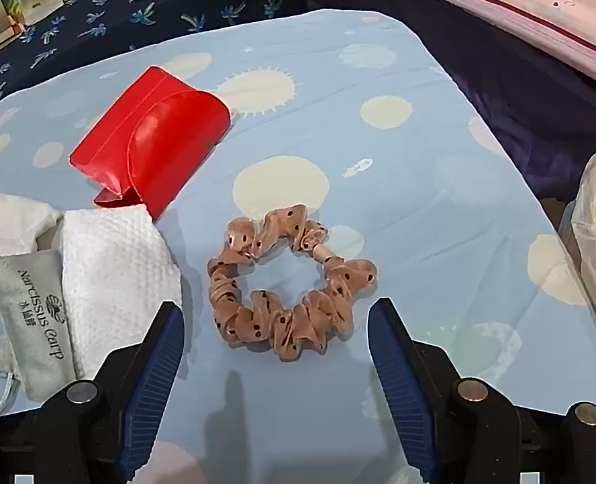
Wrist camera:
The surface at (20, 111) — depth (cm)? approximately 33.9cm
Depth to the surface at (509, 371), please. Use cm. approximately 15.6cm
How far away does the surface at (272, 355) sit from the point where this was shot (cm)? approximately 17.6cm
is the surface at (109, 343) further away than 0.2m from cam no
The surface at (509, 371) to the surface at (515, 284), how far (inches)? approximately 1.7in
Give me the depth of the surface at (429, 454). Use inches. approximately 2.7in
